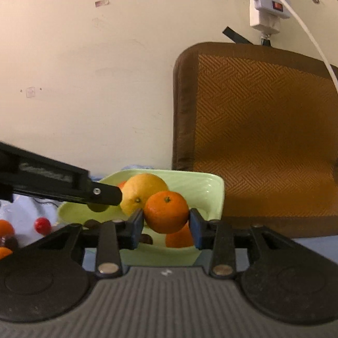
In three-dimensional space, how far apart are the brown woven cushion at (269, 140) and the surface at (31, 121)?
A string stretched from the brown woven cushion at (269, 140) to the surface at (31, 121) would measure 20.4 inches.
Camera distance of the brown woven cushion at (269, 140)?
The estimated depth of the brown woven cushion at (269, 140) from the camera is 11.9 inches.
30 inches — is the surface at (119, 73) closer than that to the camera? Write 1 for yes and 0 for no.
1
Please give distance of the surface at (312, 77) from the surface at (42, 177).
The Euclidean distance from the surface at (312, 77) to the surface at (42, 177) measures 15.6 inches.
